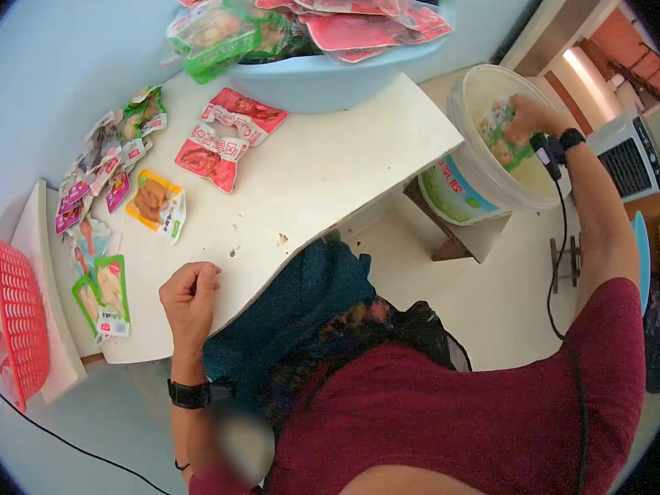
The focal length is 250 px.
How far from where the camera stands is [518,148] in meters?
0.346

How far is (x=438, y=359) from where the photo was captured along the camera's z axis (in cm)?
39.2

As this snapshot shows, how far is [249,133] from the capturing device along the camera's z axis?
0.329 meters

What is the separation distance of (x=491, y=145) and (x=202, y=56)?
19.25 inches

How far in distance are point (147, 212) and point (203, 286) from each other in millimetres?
172

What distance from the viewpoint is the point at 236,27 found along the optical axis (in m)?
0.147

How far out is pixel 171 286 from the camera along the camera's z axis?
0.860 ft

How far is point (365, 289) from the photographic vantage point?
476 mm

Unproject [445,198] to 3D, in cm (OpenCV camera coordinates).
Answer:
(27.5, -11.4, 55.4)

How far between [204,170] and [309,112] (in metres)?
0.174

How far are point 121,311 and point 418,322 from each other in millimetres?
528

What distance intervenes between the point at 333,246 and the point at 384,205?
0.474m

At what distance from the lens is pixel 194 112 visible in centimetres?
32.9

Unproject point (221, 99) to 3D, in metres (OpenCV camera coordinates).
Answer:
(-0.173, -0.237, 0.329)

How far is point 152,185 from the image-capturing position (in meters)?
0.317

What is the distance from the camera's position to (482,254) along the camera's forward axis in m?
0.615

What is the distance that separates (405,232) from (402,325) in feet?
1.846

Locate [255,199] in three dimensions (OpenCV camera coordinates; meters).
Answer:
(-0.100, -0.064, 0.324)
